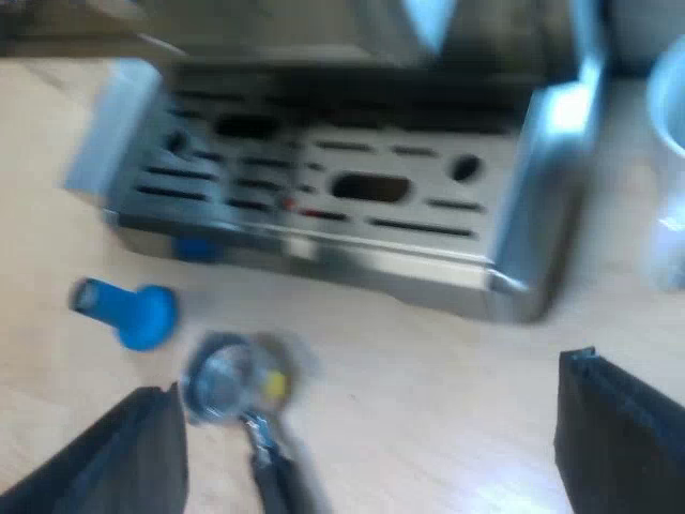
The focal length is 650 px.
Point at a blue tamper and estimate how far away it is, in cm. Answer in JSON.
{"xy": [128, 311], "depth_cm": 45.9}
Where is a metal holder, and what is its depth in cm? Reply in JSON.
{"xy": [230, 380], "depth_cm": 41.9}
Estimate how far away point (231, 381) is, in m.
0.418
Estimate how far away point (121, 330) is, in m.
0.460
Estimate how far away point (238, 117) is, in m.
0.459
